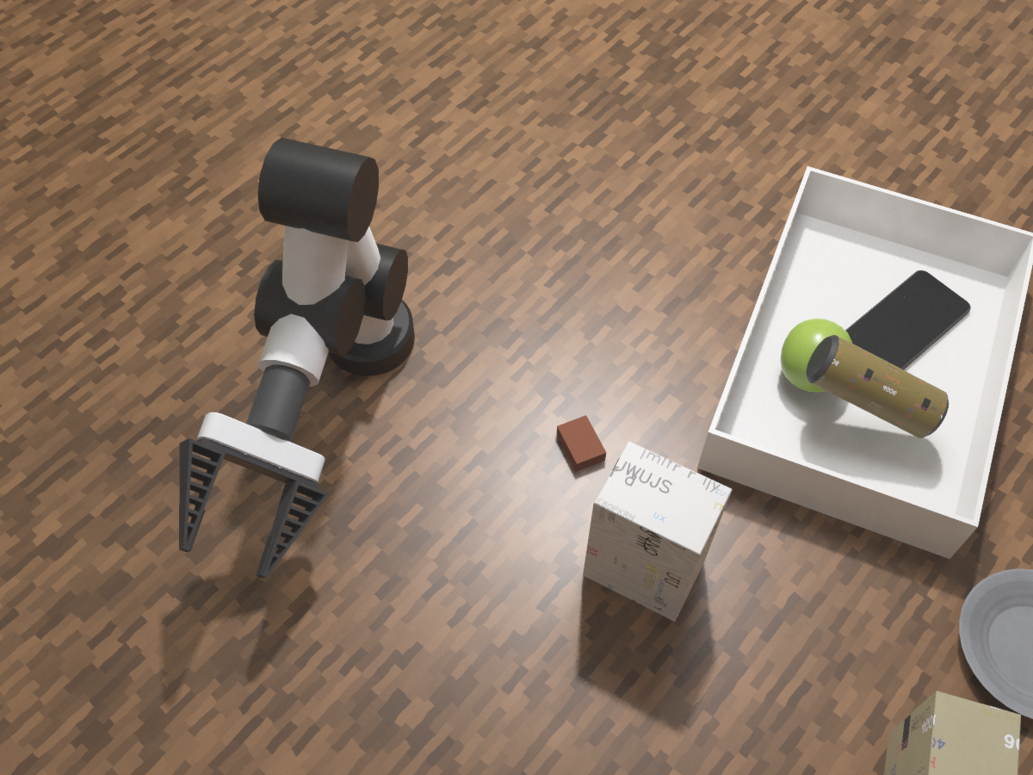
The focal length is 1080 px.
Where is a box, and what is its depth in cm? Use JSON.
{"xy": [652, 530], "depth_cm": 90.2}
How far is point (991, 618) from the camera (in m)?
1.02
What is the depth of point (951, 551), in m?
1.05
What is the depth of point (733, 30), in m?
1.47
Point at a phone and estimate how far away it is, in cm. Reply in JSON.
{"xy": [909, 319], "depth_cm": 120.2}
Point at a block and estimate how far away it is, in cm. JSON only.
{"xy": [581, 443], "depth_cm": 110.9}
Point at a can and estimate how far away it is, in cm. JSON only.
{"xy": [877, 387], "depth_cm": 105.2}
